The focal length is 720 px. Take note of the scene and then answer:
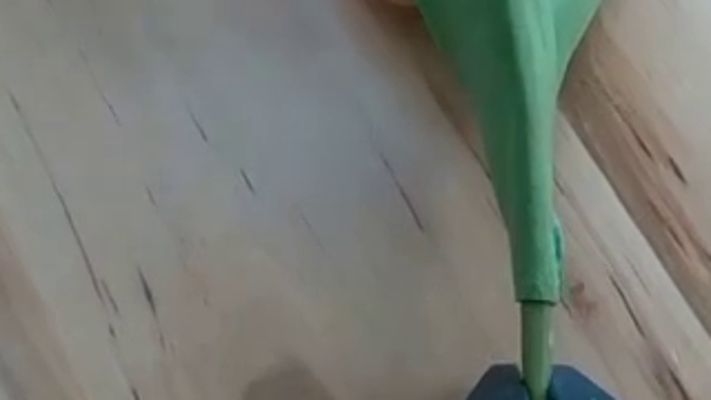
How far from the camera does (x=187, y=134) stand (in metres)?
0.12

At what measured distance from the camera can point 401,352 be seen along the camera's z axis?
110mm

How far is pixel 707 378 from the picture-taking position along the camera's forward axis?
0.11 meters

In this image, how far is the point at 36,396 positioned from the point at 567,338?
0.261 ft

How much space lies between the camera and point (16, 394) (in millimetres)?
111

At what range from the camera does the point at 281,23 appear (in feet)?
0.42

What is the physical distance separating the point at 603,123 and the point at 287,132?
0.174 feet

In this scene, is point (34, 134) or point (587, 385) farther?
point (34, 134)

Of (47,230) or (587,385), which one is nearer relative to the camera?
(587,385)

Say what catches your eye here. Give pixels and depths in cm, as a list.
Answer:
- long leaf (505, 30): 10.5 cm

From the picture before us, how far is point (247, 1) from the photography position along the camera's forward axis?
0.13 meters

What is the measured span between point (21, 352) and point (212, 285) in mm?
29

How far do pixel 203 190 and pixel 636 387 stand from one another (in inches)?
2.97

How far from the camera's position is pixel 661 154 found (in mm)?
119

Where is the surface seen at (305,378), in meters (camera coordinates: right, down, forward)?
(-0.007, 0.027, 0.109)

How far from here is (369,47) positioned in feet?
0.42

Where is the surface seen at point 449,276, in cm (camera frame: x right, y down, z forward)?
(1.5, 1.2, 11.4)
